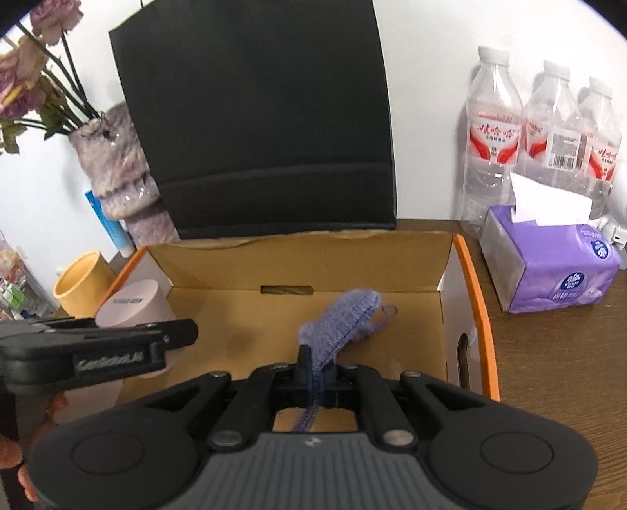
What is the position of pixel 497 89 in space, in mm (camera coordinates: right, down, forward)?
(176, -186, 191)

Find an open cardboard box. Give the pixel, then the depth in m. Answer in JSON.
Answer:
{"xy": [314, 267], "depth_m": 0.271}

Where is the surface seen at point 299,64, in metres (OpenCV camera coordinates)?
(-0.010, -0.158, 0.167)

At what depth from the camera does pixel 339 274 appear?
0.892ft

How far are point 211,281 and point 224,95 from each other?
0.199 m

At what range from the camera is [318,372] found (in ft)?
0.350

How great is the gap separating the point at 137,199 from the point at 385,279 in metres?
0.315

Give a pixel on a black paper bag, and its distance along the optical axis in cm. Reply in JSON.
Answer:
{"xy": [255, 118], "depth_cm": 20.7}

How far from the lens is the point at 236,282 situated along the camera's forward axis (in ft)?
1.012

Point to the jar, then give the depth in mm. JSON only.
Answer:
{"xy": [133, 304], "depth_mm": 163}

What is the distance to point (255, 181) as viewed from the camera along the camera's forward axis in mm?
251

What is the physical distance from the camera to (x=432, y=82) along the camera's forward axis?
0.241 meters

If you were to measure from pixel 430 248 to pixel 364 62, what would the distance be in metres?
0.156

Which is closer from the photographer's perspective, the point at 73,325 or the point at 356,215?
the point at 73,325

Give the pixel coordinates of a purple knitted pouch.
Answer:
(345, 318)

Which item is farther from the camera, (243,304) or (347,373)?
(243,304)

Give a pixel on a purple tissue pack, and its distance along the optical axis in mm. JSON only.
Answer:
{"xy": [549, 263], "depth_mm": 183}

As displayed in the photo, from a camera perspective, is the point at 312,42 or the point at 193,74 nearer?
the point at 312,42

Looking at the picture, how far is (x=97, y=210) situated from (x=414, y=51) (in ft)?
1.649

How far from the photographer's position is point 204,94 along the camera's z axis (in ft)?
0.646

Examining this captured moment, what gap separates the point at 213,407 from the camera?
7.3 centimetres

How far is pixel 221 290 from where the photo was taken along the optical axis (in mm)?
321
